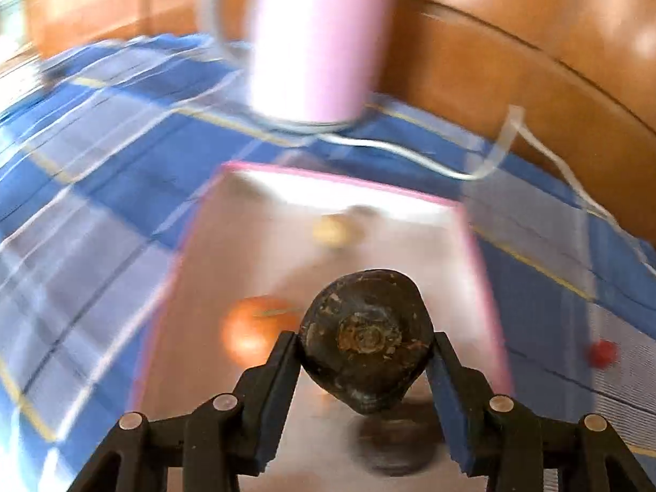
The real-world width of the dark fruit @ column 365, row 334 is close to 0.04 m.
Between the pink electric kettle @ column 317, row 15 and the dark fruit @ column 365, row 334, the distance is 0.27 m.
